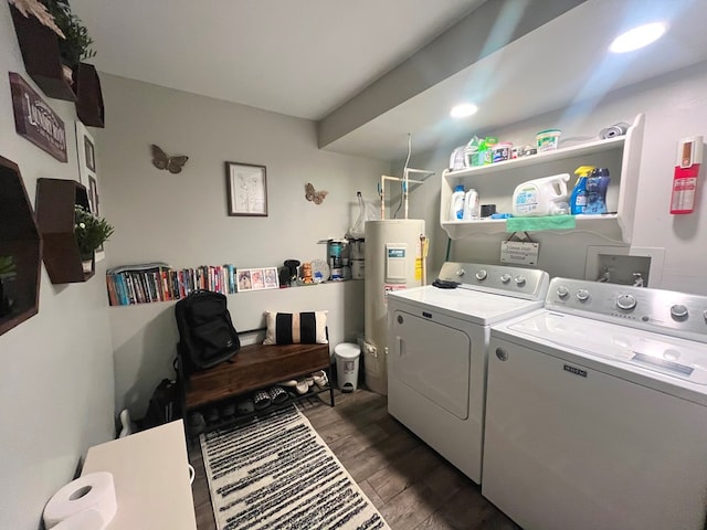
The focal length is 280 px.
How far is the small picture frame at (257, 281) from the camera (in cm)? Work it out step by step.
Edges: (235, 280), (278, 277)
Physical size ≈ 37.2 cm
Size in the image = √((278 − 235)² + (280 − 277)²) = 43 px
Depth = focal length × physical size ÷ size in the image = 280 × 37.2 ÷ 43 = 242.2 cm
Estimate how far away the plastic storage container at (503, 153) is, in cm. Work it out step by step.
Edges: (500, 142), (500, 162)
Physical size ≈ 13.2 cm
Size in the image = 162 − 142 = 20 px
Depth = focal length × physical size ÷ size in the image = 280 × 13.2 ÷ 20 = 184.8 cm
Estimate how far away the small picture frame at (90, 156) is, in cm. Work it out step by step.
Edges: (88, 137), (91, 171)
Physical size ≈ 18.9 cm
Size in the image = √((91 − 88)² + (171 − 137)²) = 34 px
Depth = focal length × physical size ÷ size in the image = 280 × 18.9 ÷ 34 = 155.6 cm
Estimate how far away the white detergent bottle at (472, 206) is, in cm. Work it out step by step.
Edges: (471, 188), (471, 220)
Physical size ≈ 25.0 cm
Size in the image = 220 − 188 = 32 px
Depth = focal length × physical size ÷ size in the image = 280 × 25.0 ÷ 32 = 218.8 cm
